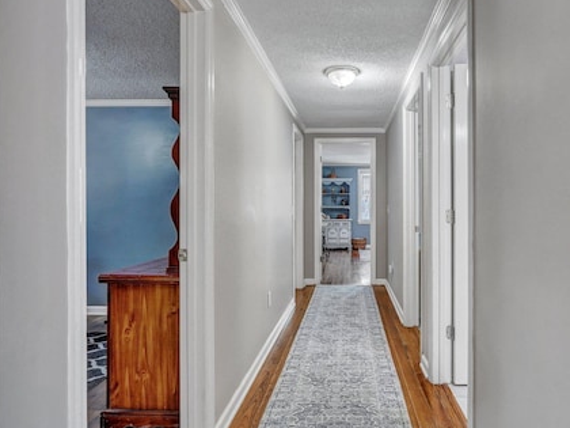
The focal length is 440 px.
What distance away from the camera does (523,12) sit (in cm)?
121

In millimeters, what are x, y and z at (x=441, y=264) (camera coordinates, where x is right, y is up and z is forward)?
(999, -319, 2678)

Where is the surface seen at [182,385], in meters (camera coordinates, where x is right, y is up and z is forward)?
(-0.45, -0.76, 2.05)

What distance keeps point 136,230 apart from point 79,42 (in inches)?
160

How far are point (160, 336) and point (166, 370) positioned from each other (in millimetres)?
176

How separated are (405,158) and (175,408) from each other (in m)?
2.95

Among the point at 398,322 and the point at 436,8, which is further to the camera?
the point at 398,322

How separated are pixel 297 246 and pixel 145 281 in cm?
380

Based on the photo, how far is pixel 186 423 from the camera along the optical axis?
6.75 feet

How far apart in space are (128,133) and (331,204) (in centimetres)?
720

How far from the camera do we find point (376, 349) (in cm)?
336

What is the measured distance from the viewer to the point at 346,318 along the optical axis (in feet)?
14.3

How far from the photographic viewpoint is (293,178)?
5353mm

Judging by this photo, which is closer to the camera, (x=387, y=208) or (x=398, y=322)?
(x=398, y=322)

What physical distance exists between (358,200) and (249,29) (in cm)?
909

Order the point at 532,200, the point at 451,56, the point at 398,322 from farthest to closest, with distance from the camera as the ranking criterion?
the point at 398,322 > the point at 451,56 > the point at 532,200

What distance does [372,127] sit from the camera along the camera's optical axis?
594 cm

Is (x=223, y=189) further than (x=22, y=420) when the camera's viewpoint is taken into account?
Yes

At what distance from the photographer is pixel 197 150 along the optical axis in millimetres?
2043

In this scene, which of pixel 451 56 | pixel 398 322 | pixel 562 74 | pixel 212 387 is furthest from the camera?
pixel 398 322

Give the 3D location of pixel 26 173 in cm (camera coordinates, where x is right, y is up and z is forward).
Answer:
(-56, 9, 104)

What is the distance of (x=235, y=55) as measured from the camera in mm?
2541

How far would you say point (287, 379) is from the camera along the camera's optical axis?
288cm
